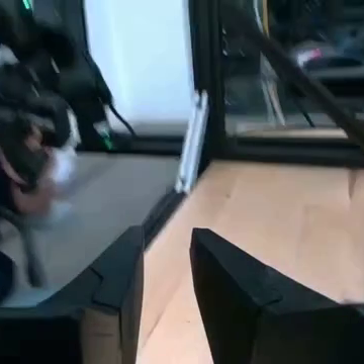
Operator: Tell me how far into the scene the black edge rail at (296, 151) sits, measured from the camera.
Options: 0.24 metres | 0.12 metres | 0.47 metres | 0.91 metres
Robot: 0.47 metres
Operator: Sideways adjustment for the black edge rail at (296, 151)?
Options: 0.21 metres right | 0.21 metres left
Robot: 0.21 metres right
